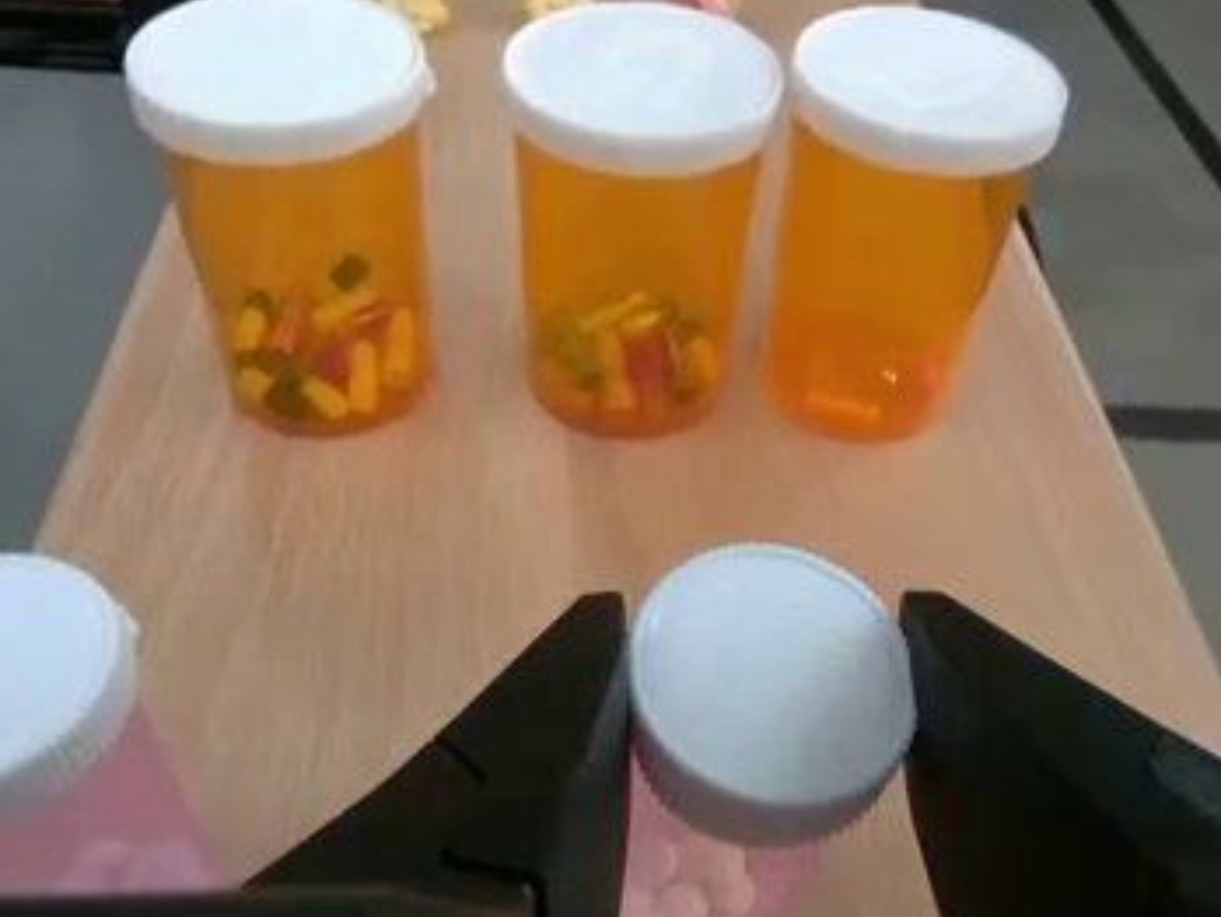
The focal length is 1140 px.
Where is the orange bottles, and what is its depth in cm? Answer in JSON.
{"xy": [638, 204], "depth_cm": 18.4}
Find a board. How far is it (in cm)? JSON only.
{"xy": [449, 589], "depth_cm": 19.3}
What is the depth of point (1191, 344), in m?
1.751
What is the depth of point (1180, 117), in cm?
231.4
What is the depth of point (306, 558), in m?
0.195
